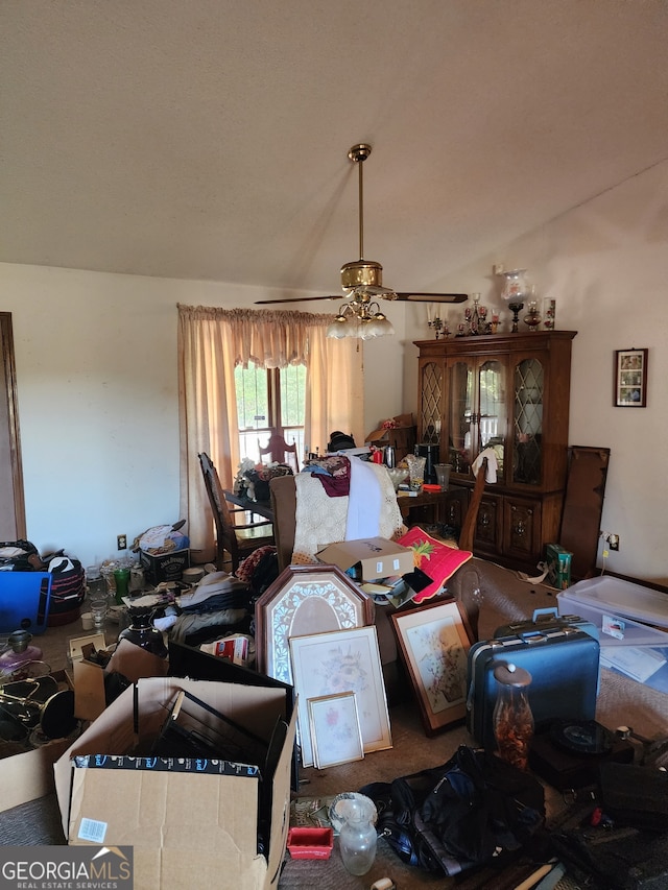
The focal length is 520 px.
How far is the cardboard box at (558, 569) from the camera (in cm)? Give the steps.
Edges: (558, 544), (558, 589)
Real span ≈ 33.5 cm
Span in pixels = 589 - 544 = 45 px
Distance = focal length × real span / span in pixels = 520 × 33.5 / 45 = 387.1 cm
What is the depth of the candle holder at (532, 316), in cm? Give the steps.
Edges: (532, 299), (532, 330)
Real span ≈ 24.4 cm
Span in pixels = 330 - 299 = 31 px
Distance = focal length × real span / span in pixels = 520 × 24.4 / 31 = 409.3 cm
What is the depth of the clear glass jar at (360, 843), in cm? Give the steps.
Edges: (358, 802), (358, 877)
Real span ≈ 21.1 cm
Span in pixels = 877 - 802 = 75 px
Distance = focal length × real span / span in pixels = 520 × 21.1 / 75 = 146.3 cm
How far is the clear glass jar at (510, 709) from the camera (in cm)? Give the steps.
Edges: (513, 664), (513, 765)
Real span ≈ 34.8 cm
Span in pixels = 765 - 664 = 101 px
Distance = focal length × real span / span in pixels = 520 × 34.8 / 101 = 179.2 cm
